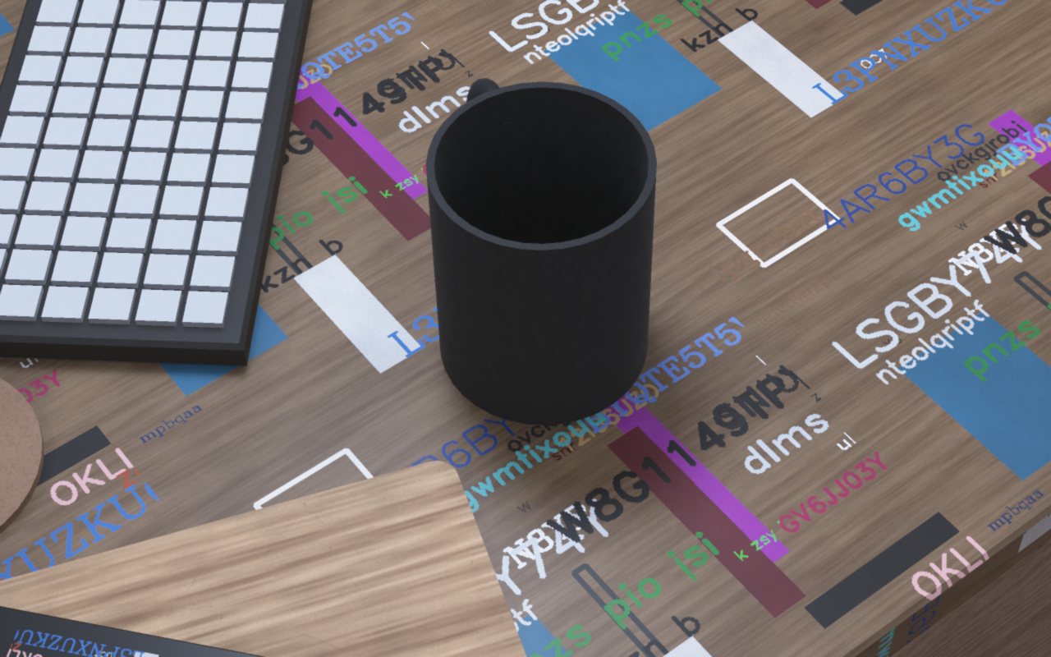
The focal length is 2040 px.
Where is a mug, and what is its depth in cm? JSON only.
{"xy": [548, 298], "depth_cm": 74.1}
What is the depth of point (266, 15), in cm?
92.7
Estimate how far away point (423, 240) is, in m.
0.863
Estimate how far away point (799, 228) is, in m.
0.864
